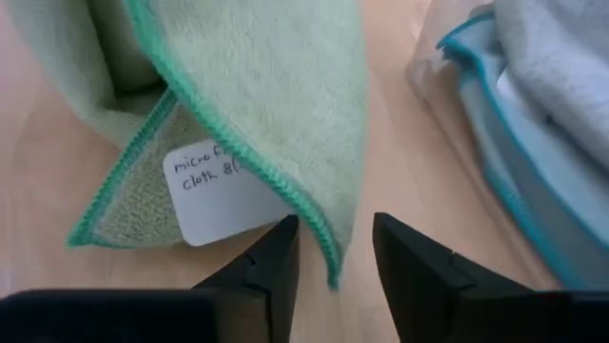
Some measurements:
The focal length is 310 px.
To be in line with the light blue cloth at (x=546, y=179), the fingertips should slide 0.106 meters to the right.
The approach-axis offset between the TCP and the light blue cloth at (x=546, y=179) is 0.041 meters.
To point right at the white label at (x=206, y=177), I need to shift 0.047 meters to the left and 0.014 meters up.
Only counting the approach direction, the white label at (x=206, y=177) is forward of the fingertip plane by 0.011 meters.
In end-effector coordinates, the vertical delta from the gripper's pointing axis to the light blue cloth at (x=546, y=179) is 0.001 meters up.
